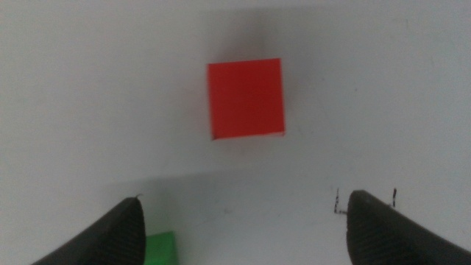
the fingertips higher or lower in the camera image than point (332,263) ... Higher.
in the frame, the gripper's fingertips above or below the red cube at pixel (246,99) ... Below.
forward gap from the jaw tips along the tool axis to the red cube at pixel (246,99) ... 11 centimetres.
